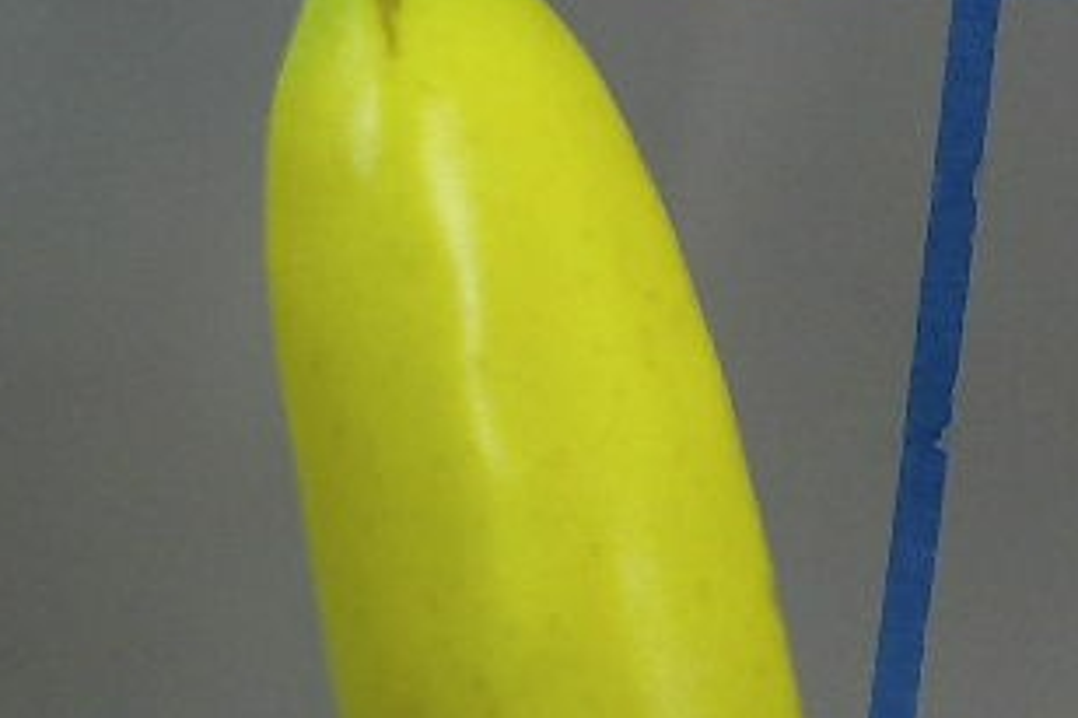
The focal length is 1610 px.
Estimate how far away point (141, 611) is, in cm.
44.9
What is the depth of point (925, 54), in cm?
35.4
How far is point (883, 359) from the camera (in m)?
0.359
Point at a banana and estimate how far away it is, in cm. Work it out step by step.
Position in the image: (540, 555)
Endpoints: (303, 494), (734, 421)
Apparent span = sqrt((734 - 303)^2 + (494 - 421)^2) = 437 px
Physical span ≈ 4.0 cm
Distance from the camera = focal length * physical span / apparent span = 1610 * 4.0 / 437 = 14.7 cm
